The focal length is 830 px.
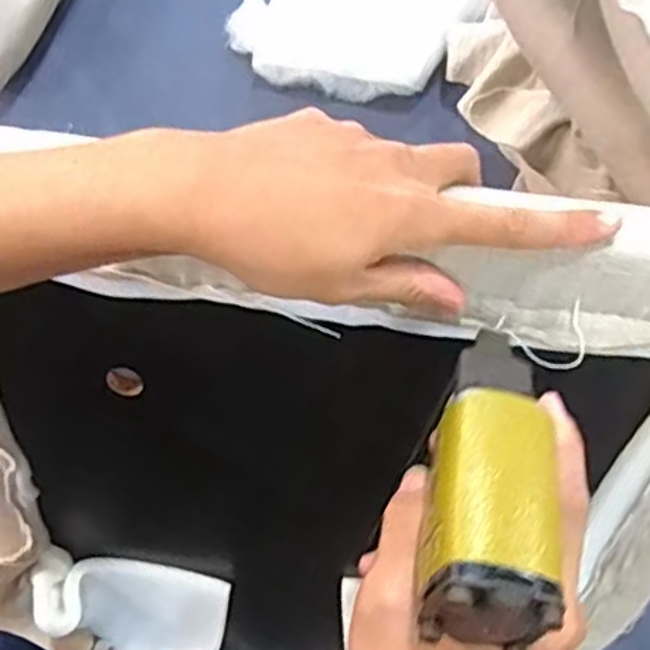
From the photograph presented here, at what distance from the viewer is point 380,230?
34.6 cm

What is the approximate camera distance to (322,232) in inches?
13.26

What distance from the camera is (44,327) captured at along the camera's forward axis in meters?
0.56

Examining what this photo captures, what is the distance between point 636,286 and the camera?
382mm

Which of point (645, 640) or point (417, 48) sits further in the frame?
point (417, 48)

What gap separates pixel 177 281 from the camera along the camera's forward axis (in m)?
0.40

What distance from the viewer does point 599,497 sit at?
0.45 metres

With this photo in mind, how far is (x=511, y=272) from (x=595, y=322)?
4.7 centimetres

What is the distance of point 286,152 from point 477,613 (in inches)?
7.46

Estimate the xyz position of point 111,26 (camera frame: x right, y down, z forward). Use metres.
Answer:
(-0.233, -0.318, 0.934)

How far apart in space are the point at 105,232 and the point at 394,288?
13.1 centimetres

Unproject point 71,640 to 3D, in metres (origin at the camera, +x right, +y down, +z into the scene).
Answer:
(-0.190, 0.237, 0.591)

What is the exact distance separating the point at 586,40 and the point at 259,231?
0.39 m

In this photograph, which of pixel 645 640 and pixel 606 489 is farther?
pixel 645 640

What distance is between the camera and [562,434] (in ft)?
1.07

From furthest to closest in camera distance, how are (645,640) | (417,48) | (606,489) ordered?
1. (417,48)
2. (645,640)
3. (606,489)

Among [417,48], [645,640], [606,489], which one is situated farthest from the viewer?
[417,48]

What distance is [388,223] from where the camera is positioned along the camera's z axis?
0.35 m

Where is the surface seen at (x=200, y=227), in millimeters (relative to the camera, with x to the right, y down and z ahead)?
(-47, -35, 315)

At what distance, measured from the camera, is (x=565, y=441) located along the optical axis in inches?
12.82

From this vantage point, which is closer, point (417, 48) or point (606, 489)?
point (606, 489)

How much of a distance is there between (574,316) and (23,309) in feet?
1.16

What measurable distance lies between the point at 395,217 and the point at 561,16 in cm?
35.1
